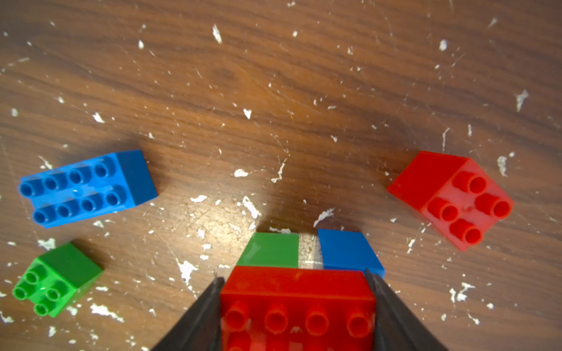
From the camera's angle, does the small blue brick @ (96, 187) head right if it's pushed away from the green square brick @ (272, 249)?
no
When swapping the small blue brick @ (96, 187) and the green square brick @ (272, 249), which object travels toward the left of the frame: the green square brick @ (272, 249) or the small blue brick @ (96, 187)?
the green square brick
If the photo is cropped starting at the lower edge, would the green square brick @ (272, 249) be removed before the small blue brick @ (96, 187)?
yes
